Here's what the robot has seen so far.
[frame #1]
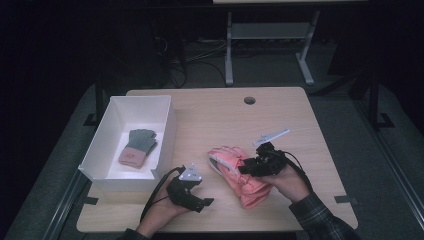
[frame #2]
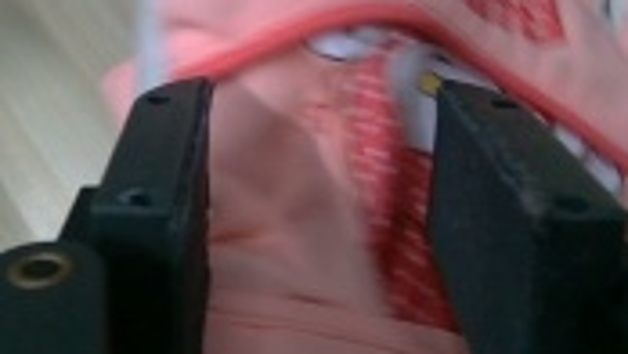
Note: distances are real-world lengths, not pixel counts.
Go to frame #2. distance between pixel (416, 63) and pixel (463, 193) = 5.0 cm.
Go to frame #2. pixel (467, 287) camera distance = 9.5 cm.
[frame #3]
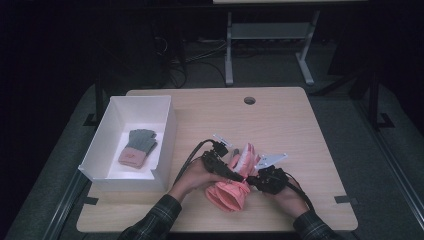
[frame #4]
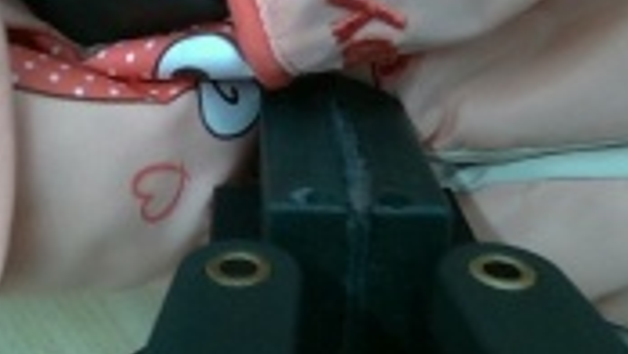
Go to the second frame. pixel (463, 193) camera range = 9.5 cm.
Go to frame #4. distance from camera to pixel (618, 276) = 9.7 cm.
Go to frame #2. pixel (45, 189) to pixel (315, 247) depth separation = 9.6 cm.
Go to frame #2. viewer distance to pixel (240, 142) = 12.6 cm.
